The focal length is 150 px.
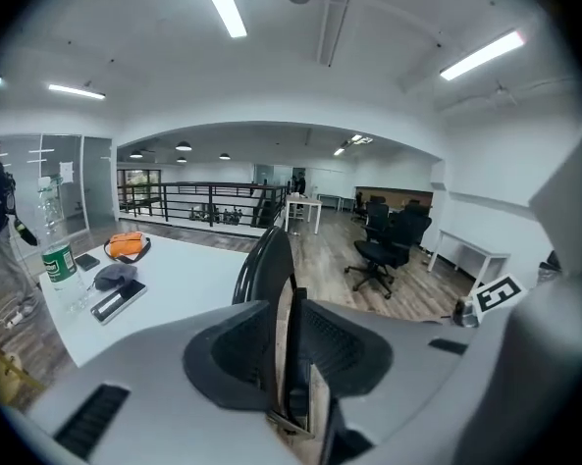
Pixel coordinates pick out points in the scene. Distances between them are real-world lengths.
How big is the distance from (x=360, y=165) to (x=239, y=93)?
16.139 feet

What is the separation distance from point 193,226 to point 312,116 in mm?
3195

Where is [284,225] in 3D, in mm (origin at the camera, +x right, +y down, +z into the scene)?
(-170, -183, 3690)

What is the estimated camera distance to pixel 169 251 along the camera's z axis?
0.537 metres

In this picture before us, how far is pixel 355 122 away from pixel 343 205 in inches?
157.77

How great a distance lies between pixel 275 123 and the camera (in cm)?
231.1

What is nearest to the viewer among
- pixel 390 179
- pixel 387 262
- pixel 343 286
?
pixel 387 262

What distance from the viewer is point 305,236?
3199 millimetres

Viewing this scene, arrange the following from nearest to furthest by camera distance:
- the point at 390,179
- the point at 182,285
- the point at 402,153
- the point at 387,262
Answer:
1. the point at 182,285
2. the point at 387,262
3. the point at 402,153
4. the point at 390,179

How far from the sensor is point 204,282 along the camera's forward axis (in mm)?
415

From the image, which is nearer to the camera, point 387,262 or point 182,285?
point 182,285

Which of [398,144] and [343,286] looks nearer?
[343,286]

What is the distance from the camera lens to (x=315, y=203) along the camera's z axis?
10.538 ft

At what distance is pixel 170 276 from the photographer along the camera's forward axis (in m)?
0.398

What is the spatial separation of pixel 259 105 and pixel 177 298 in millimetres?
3076

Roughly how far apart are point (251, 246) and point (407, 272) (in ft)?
8.548

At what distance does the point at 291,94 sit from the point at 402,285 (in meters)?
3.480

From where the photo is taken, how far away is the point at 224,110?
2.165 m

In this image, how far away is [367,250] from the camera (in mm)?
1558

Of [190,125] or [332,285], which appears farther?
[190,125]

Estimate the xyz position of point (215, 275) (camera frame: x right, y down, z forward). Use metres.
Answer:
(-0.253, 0.146, 0.457)

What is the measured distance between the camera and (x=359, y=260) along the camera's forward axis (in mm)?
2326

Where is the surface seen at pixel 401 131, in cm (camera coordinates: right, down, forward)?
(211.6, -186.6, 210.3)
